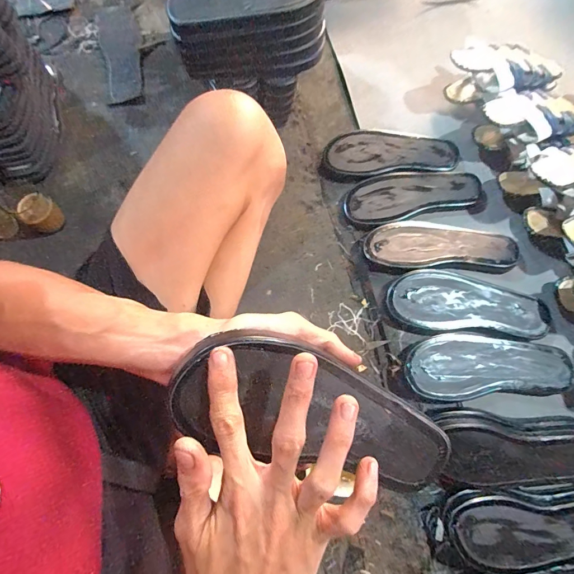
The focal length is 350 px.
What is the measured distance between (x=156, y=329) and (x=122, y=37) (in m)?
0.81

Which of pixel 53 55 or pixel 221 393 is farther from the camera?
pixel 53 55

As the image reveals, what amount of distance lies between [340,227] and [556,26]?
675 millimetres

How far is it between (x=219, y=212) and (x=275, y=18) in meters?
0.38

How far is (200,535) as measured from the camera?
22.9 cm

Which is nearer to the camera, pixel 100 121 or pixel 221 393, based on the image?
pixel 221 393

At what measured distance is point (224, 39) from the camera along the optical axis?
534 millimetres

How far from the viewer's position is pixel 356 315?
24.01 inches

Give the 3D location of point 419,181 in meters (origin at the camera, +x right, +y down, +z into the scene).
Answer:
(0.250, -0.199, 0.664)

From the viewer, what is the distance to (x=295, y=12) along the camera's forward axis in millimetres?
526

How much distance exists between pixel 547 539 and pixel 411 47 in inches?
36.36

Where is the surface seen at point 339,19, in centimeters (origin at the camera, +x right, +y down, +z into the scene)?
(11.4, -58.3, 76.6)

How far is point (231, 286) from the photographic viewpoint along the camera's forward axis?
0.39 metres

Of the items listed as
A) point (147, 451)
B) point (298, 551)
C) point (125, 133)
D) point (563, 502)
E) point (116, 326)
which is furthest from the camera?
point (125, 133)

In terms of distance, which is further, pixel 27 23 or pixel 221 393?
pixel 27 23

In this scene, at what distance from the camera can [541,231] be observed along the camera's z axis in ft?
2.03

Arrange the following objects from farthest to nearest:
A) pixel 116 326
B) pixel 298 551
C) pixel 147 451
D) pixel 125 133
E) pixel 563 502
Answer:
pixel 125 133 > pixel 563 502 > pixel 147 451 > pixel 116 326 > pixel 298 551

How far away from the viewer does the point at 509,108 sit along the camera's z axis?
0.62m

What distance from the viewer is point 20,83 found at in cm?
58.6

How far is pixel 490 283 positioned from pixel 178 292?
502 millimetres

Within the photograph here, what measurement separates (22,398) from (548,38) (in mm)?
1120

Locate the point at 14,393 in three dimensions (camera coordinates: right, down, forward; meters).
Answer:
(-0.222, 0.086, 0.286)

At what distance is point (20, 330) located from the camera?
30.0cm
